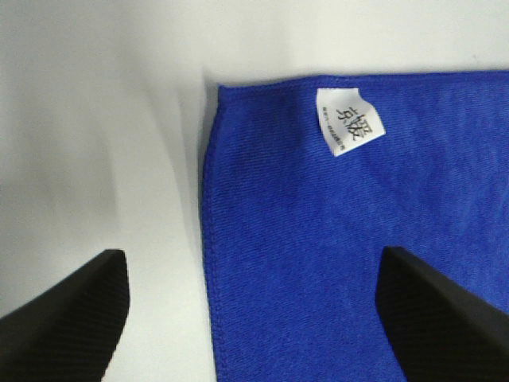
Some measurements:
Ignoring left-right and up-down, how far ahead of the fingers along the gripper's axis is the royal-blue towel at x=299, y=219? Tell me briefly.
6.8 centimeters in the pointing direction.
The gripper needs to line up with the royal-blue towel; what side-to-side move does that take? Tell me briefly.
I'd say 2.4 centimeters right.
